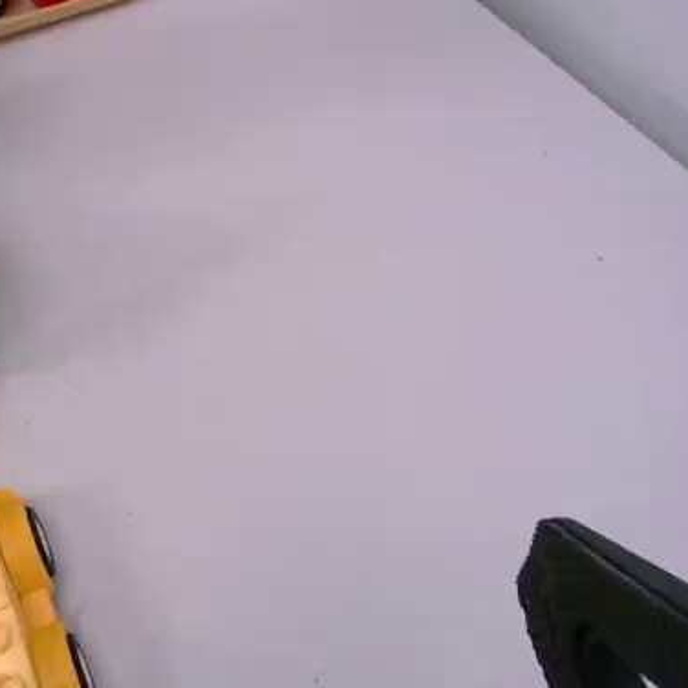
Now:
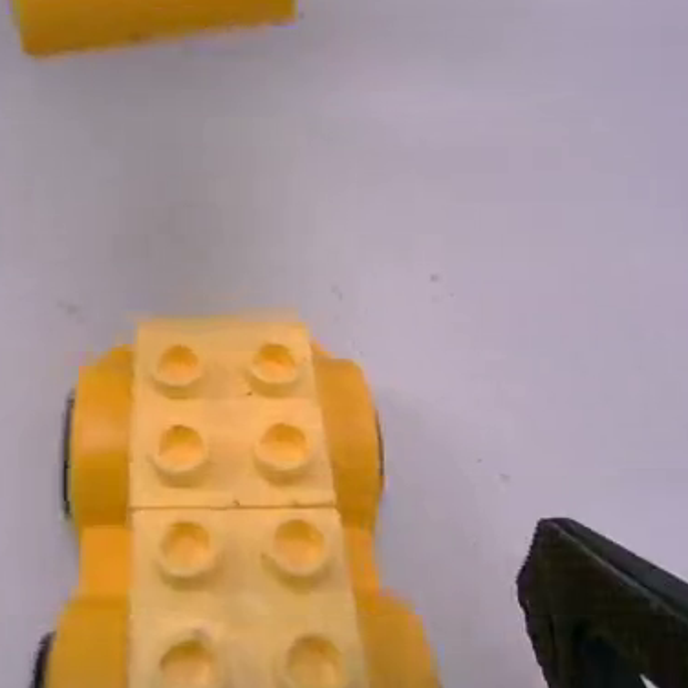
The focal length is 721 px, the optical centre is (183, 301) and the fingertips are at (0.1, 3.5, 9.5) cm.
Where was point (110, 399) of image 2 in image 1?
out of view
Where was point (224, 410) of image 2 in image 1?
out of view
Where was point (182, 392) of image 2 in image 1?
out of view
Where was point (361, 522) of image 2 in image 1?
[39, 587]
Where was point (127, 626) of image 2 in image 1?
out of view
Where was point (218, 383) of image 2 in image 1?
out of view
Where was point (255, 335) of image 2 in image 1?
out of view
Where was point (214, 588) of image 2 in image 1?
out of view
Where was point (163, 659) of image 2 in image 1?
out of view
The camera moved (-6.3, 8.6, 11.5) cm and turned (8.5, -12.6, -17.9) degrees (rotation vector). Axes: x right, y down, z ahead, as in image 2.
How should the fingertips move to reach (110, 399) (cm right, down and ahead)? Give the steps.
Same point in image 1: out of view, so can't triangulate
Estimated depth ≈ 13.0 cm
Right of the camera = (x − centre x) × depth / focal length = (110 − 183) × 13.0 / 721 = -1.3 cm
Down from the camera = (y − centre y) × depth / focal length = (399 − 301) × 13.0 / 721 = 1.8 cm
Offset = (right, down, depth) − fingertips = (-1.3, 1.8, 13.0) − (0.1, 3.5, 9.5) = (-1.4, -1.7, 3.5) cm
Between the fingers? no
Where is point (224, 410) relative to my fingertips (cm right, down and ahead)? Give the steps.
Same point in image 1: out of view, so can't triangulate
Estimated depth ≈ 12.0 cm
Right of the camera = (x − centre x) × depth / focal length = (224 − 183) × 12.0 / 721 = 0.7 cm
Down from the camera = (y − centre y) × depth / focal length = (410 − 301) × 12.0 / 721 = 1.8 cm
Offset = (right, down, depth) − fingertips = (0.7, 1.8, 12.0) − (0.1, 3.5, 9.5) = (0.6, -1.7, 2.5) cm
Between the fingers? no
